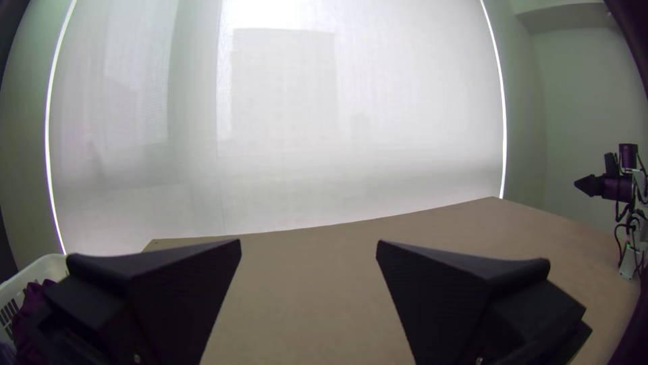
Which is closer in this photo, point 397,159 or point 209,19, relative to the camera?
point 209,19

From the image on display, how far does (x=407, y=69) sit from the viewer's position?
2.108ft

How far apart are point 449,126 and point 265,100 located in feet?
2.145

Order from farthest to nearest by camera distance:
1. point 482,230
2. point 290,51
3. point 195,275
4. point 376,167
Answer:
point 376,167, point 290,51, point 482,230, point 195,275

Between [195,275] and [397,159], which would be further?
[397,159]

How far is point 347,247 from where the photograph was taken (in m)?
0.457

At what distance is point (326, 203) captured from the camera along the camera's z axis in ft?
2.115

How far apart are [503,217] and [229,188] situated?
0.789m

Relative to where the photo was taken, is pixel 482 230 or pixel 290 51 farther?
pixel 290 51

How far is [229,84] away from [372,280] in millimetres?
532

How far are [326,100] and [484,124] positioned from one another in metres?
0.771

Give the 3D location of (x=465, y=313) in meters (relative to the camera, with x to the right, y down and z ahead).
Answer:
(0.043, 0.035, 0.046)

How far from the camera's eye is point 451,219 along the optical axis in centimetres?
55.5

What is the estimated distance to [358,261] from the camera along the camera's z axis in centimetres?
40.1

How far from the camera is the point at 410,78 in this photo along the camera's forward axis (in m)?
0.651

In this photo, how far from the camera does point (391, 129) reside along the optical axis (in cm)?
66.3

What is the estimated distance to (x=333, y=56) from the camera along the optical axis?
1.885 ft

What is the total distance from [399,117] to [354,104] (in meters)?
0.160

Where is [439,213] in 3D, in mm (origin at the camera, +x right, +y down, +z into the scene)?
(394, 79, 614)

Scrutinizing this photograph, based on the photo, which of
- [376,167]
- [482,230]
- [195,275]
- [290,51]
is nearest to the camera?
[195,275]

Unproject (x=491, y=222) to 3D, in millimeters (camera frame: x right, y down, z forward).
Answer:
(505, 99, 490)

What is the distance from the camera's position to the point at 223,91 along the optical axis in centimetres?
51.9

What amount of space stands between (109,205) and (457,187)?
1.192 meters
